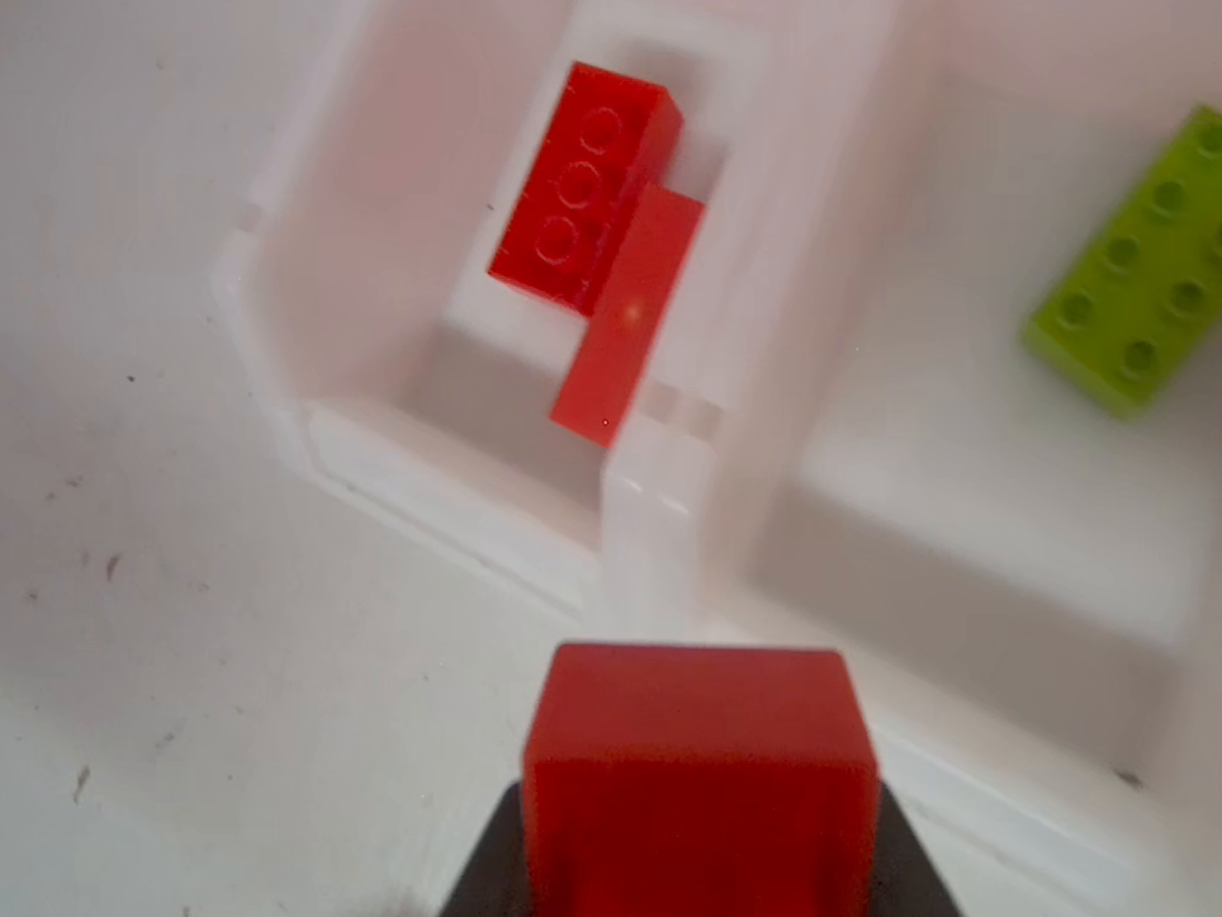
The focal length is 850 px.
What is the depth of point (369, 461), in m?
0.22
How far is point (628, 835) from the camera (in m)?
0.07
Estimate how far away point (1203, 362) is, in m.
0.21
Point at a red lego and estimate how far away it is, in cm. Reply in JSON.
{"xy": [702, 761], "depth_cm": 7.4}
